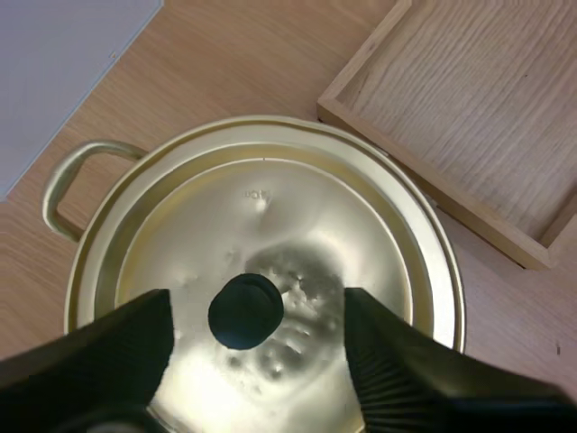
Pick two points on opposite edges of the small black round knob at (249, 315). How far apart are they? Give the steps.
True size ≈ 2.4 cm
Opposite edges: (222, 288), (269, 335)
Size in pixels = sqrt((269 - 222)^2 + (335 - 288)^2) = 66 px
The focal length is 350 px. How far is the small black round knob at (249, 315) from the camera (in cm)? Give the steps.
Distance = focal length * true size / size in pixels = 350 * 2.4 / 66 = 12.7 cm
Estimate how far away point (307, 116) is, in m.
0.234
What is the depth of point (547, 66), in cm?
21.3
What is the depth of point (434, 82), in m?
0.219
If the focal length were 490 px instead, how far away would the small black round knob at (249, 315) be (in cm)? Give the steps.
Distance = focal length * true size / size in pixels = 490 * 2.4 / 66 = 17.8 cm
